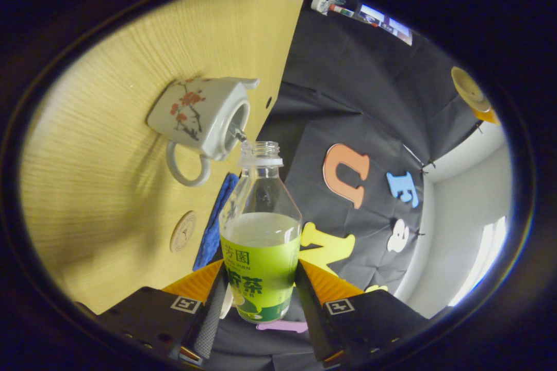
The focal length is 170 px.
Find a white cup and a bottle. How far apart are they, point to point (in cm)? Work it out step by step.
White cup: at (200, 110), depth ~ 8.9 cm
Bottle: at (260, 219), depth ~ 10.3 cm
Offset in the image plane ~ 8.9 cm
Depth offset = 10.3 - 8.9 = 1.4 cm
Distance = sqrt(offset in the image plane**2 + depth offset**2) = sqrt(8.9**2 + 1.4**2) = 9.0 cm
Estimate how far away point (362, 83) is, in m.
0.644
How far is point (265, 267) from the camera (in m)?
0.100
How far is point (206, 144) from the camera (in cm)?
9.5
